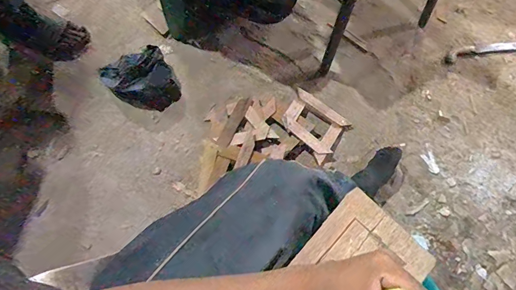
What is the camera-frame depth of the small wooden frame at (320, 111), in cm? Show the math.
Edges: (286, 109), (337, 145)
Actual span across the view: about 19.1 cm
Apparent span = sqrt((337 - 286)^2 + (145 - 109)^2) = 62 px
Focal length: about 370 px
Depth = focal length * actual span / apparent span = 370 * 19.1 / 62 = 114.0 cm
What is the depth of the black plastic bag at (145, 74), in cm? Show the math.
Edges: (127, 54), (161, 111)
Actual span across the view: about 20.9 cm
Apparent span = sqrt((161 - 127)^2 + (111 - 54)^2) = 66 px
Depth = focal length * actual span / apparent span = 370 * 20.9 / 66 = 117.2 cm
